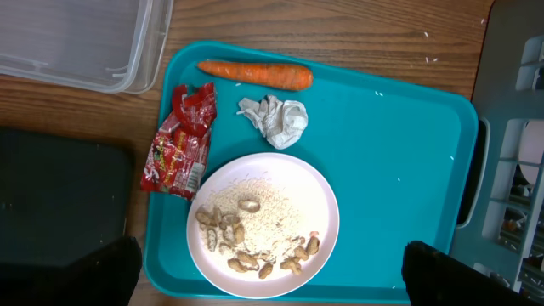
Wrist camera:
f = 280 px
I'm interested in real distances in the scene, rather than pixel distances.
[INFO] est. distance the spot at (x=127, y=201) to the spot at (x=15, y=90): 16.0 cm
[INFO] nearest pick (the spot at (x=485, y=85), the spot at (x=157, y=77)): the spot at (x=157, y=77)
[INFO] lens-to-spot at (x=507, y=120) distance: 34.1 cm
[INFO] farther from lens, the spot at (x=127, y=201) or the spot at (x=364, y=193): the spot at (x=364, y=193)
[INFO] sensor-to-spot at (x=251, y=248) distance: 33.9 cm
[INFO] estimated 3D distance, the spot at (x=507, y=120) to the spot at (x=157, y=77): 42.7 cm
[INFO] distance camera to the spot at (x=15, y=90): 28.6 cm
